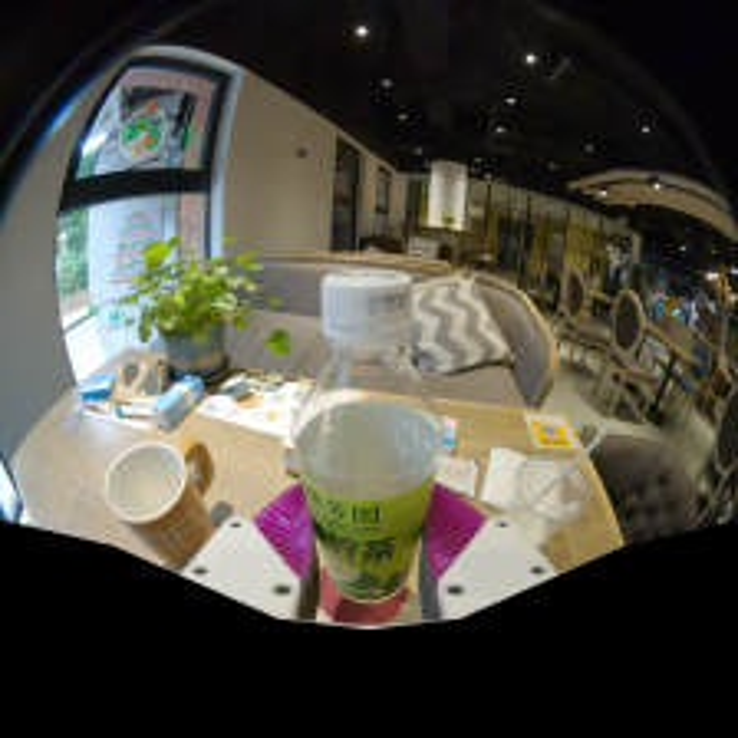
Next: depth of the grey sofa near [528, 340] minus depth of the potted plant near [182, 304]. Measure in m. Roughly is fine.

0.61 m

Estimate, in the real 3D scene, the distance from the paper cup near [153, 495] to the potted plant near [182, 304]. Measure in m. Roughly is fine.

0.33 m

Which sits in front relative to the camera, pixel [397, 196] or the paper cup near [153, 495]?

The paper cup near [153, 495]

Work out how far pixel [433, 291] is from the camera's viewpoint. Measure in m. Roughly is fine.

1.20 m

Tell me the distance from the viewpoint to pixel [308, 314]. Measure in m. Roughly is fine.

1.48 m

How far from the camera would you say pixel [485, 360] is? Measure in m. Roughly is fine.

1.07 m

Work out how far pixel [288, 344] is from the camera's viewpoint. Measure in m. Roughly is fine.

0.51 m

